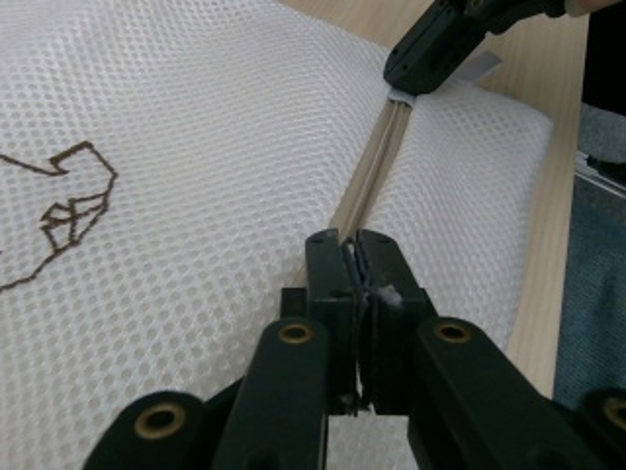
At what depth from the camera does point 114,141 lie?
0.163 meters

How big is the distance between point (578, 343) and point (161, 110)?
250 millimetres

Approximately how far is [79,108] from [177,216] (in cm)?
6.2

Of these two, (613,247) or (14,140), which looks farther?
(613,247)

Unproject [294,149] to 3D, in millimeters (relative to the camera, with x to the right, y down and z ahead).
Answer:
(-8, -36, 180)

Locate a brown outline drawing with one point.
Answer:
(26, 210)

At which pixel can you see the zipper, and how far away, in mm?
[376, 167], 184 mm

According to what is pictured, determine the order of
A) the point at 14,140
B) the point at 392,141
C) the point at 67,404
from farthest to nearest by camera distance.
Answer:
the point at 392,141 → the point at 14,140 → the point at 67,404

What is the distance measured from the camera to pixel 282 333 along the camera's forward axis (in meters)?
0.072

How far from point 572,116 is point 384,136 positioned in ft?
0.404

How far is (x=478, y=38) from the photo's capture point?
18.8 cm

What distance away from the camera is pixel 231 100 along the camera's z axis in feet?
0.612

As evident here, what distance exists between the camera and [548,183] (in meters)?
0.207

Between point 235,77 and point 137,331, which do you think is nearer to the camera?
point 137,331

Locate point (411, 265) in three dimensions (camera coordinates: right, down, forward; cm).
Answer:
(3.7, 1.1, 15.8)

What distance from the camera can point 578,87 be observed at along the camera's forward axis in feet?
0.829

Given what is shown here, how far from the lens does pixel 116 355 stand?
12.6 centimetres

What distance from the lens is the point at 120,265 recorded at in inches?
5.51

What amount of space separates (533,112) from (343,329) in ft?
0.582
